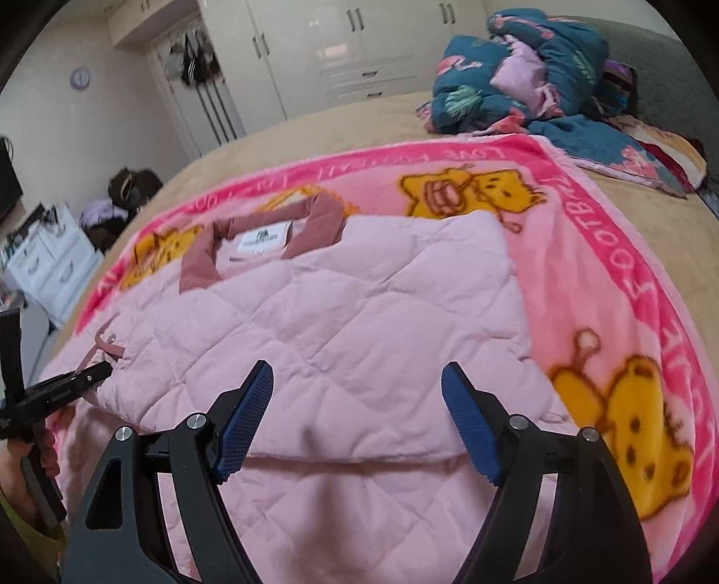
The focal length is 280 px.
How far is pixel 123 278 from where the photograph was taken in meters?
0.444

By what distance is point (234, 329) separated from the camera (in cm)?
20.6

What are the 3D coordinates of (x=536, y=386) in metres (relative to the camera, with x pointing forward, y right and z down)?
(0.138, 0.110, 0.056)

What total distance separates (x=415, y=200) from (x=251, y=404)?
35.5cm

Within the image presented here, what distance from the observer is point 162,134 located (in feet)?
6.753

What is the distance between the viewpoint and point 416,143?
53.8cm

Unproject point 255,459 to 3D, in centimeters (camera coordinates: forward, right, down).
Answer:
(15.8, -7.1, 11.4)

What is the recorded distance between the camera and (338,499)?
0.430 ft

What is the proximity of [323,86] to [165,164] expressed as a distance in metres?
1.832

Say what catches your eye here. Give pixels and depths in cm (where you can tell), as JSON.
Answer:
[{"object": "jacket", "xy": [342, 315], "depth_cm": 19.4}, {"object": "tan bed", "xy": [315, 130], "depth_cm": 90.0}, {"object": "blanket", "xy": [597, 279]}]

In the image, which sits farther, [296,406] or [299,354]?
[299,354]

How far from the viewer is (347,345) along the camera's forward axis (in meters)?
0.177

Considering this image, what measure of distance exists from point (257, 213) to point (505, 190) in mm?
377

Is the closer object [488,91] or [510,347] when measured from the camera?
[510,347]

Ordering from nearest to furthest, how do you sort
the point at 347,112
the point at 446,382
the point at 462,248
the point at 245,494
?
1. the point at 446,382
2. the point at 245,494
3. the point at 462,248
4. the point at 347,112

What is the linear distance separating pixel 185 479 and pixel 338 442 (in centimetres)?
10.4

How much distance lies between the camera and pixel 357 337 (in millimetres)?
181

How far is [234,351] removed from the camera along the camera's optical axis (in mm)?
190
